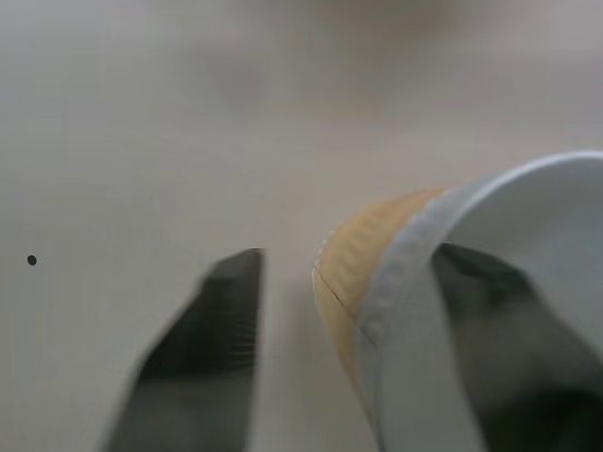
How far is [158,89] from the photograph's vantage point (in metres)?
0.144

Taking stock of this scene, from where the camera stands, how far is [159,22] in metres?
0.141

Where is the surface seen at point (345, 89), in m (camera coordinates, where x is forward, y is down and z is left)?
(0.156, -0.050, -0.016)

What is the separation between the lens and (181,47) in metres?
0.144

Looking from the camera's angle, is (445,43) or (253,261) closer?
(253,261)

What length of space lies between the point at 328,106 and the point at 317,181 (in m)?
0.027

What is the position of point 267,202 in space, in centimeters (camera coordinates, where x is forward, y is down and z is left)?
(15.4, -0.9, 1.2)

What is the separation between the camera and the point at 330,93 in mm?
156

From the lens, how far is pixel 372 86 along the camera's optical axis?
15.9cm

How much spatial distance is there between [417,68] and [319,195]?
0.202 ft

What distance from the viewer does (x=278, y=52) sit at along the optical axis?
0.494 feet

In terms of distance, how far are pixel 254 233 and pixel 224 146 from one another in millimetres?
32

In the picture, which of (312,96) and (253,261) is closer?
(253,261)

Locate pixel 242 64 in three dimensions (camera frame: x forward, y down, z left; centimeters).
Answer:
(14.9, -5.6, 2.0)

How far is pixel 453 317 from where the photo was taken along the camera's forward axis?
7.9 centimetres

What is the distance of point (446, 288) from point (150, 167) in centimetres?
10.6

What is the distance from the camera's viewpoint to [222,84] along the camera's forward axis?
148 mm

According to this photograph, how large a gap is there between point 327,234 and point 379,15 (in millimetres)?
83

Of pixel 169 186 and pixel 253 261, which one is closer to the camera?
pixel 253 261

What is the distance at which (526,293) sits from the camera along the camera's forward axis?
0.241 feet

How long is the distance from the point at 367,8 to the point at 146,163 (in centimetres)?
9.6
